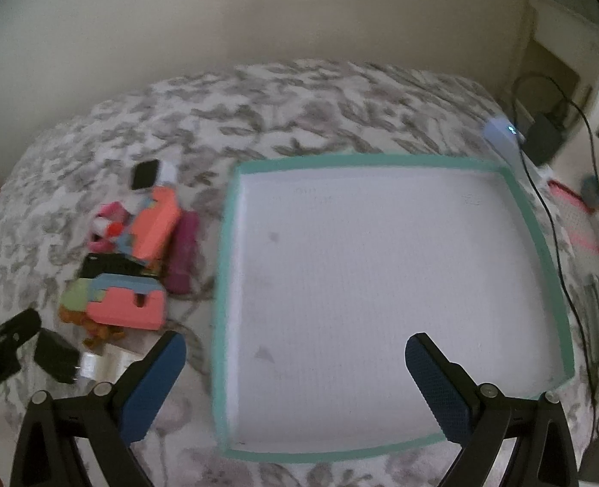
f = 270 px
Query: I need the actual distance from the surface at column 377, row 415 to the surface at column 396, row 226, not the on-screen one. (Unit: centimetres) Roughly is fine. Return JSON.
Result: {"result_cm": 15}
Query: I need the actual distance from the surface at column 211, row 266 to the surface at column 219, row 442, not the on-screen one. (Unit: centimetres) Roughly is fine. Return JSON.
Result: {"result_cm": 14}
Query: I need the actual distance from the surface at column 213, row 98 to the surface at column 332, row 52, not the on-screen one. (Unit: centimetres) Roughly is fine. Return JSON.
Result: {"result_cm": 26}
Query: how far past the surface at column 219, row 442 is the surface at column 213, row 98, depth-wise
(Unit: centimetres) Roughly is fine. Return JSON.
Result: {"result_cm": 23}
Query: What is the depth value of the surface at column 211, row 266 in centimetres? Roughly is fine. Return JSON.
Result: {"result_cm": 21}
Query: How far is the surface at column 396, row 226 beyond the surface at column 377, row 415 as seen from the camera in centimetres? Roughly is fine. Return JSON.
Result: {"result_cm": 7}
